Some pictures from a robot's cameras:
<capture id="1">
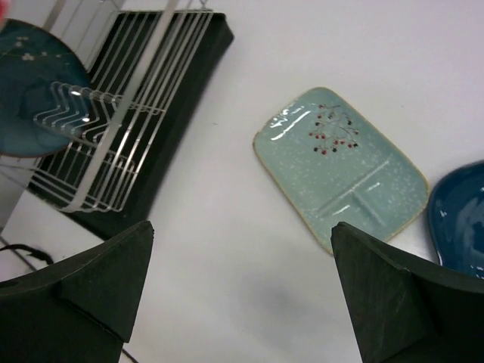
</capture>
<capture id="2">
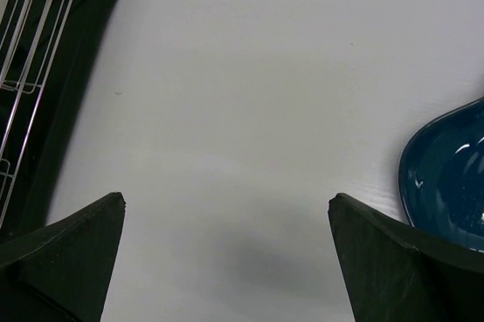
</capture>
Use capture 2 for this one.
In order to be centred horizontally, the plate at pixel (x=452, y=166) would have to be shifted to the left.
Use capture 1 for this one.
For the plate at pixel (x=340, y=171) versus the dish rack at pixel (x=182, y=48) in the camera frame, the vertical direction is down.
